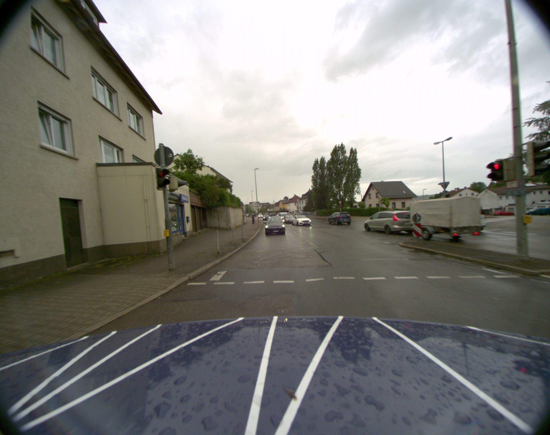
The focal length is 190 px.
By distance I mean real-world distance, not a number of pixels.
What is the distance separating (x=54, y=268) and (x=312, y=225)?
22975mm

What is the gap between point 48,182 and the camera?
5.81 meters

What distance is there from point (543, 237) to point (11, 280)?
68.4ft

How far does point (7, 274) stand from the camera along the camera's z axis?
4.62 m

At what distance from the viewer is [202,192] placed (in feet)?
61.3

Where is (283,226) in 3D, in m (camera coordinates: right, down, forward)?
(0.64, 0.59, 17.51)

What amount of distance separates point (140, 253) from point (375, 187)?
55114 millimetres

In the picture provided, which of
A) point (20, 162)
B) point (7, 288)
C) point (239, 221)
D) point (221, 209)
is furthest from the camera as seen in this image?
point (239, 221)

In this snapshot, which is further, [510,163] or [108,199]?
[108,199]

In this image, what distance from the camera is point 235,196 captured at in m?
27.6

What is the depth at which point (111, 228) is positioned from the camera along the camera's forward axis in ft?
25.9

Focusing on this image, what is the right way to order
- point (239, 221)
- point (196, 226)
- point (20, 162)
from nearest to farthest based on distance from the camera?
point (20, 162) < point (196, 226) < point (239, 221)

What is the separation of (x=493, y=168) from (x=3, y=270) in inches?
498

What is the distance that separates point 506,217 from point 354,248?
19.2 feet

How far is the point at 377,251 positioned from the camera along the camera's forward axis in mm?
8321

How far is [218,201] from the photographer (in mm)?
22370

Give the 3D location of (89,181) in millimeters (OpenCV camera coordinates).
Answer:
(-7199, -1461, 7470)

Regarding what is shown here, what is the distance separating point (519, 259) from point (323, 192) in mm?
47017

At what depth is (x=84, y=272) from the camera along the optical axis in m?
6.53

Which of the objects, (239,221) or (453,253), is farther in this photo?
(239,221)

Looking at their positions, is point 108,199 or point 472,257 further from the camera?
point 108,199

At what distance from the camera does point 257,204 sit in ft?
120

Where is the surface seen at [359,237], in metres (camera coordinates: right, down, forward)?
(5.45, 1.16, 12.57)
